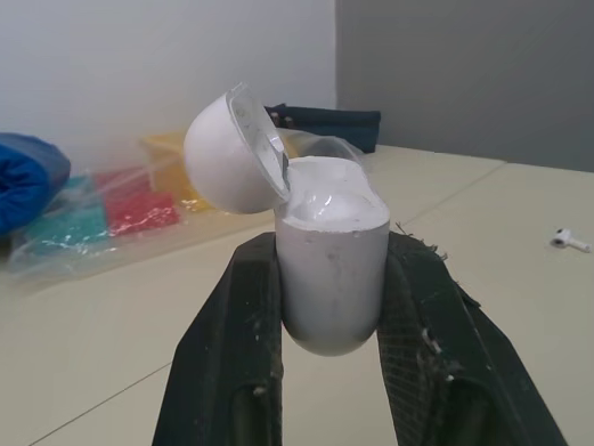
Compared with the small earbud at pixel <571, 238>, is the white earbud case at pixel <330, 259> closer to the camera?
Yes.
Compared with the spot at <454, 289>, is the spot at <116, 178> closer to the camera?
No.
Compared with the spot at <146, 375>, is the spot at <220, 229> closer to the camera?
No.
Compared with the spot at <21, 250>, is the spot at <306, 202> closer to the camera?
Yes.
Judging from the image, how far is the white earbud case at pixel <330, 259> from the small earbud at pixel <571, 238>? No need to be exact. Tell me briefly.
About 16in.
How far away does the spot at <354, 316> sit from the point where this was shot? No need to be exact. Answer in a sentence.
The camera is 3in from the spot at <354, 316>.
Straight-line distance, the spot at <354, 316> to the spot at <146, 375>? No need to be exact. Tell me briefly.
Roughly 9in in a straight line.
